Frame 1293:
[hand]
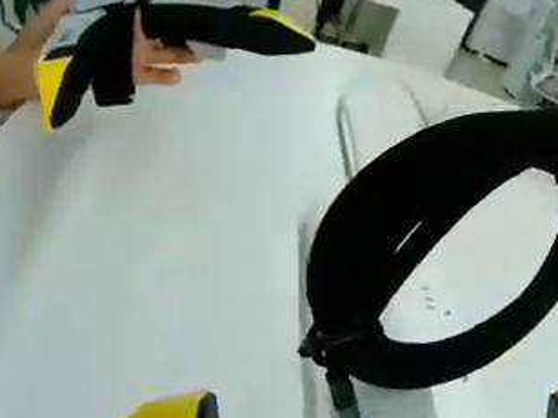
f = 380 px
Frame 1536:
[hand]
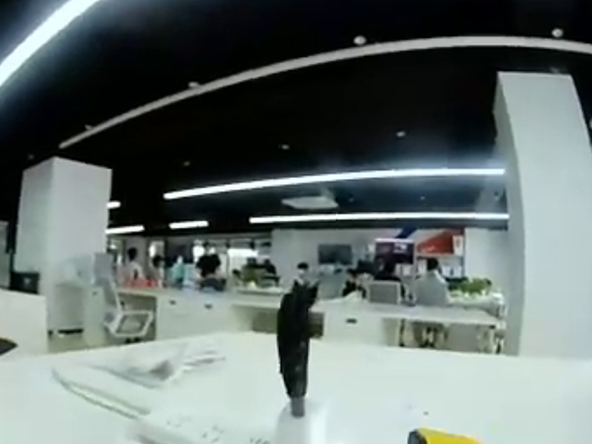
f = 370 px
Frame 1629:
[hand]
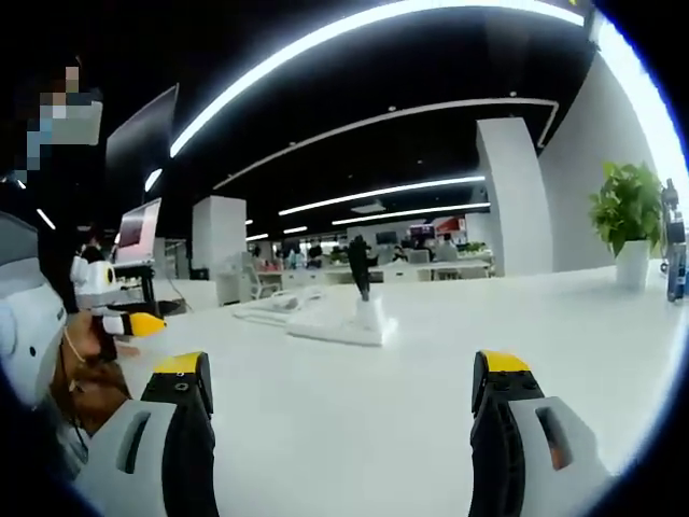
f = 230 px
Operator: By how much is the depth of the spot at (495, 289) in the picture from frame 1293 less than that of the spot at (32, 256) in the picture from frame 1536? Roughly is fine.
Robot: 142 inches
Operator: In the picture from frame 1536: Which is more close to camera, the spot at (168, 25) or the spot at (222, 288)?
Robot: The spot at (168, 25)
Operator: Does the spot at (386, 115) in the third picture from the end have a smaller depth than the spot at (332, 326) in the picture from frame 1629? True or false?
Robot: False
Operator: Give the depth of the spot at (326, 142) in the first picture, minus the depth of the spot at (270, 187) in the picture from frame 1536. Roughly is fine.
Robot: -185 inches
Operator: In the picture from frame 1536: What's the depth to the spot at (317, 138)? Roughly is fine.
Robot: 169 inches
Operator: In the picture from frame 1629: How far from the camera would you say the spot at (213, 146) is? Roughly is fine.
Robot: 115 inches
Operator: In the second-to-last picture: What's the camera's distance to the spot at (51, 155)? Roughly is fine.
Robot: 169 inches
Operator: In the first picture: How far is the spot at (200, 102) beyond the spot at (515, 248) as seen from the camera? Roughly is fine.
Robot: 4 inches
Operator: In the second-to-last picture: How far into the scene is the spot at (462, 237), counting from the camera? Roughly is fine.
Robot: 205 inches
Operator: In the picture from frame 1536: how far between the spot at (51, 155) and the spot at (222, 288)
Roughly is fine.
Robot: 121 inches
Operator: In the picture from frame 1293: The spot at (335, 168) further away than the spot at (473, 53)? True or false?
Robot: False
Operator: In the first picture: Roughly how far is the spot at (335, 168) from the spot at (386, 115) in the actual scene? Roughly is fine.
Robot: 6 inches
